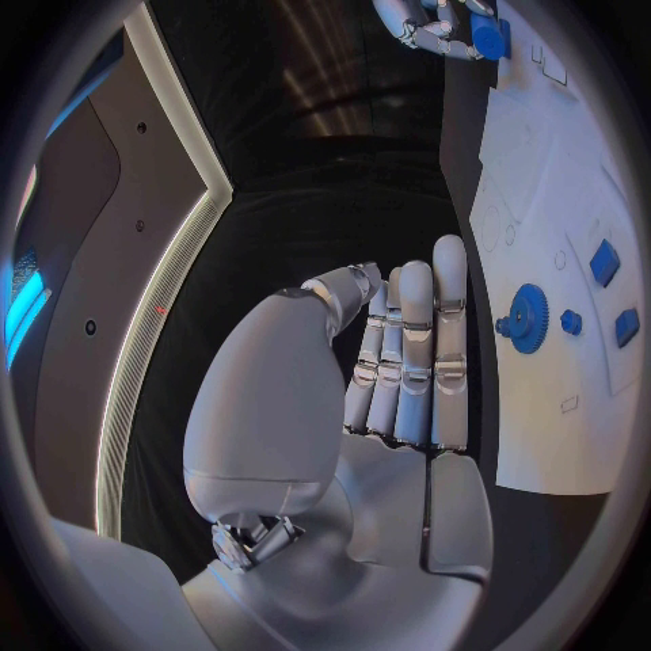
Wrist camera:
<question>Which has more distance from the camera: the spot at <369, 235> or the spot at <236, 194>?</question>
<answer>The spot at <236, 194></answer>
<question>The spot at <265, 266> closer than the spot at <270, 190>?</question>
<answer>Yes</answer>
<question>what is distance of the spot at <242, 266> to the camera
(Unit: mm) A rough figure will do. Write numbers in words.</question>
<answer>Nine hundred fifty-eight millimetres</answer>
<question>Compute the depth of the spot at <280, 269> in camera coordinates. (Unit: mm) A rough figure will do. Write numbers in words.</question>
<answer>Eight hundred seventy-five millimetres</answer>
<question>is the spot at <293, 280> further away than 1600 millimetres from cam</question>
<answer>No</answer>
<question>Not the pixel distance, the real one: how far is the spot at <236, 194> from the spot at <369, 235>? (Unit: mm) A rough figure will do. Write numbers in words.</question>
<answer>One thousand two hundred fourteen millimetres</answer>
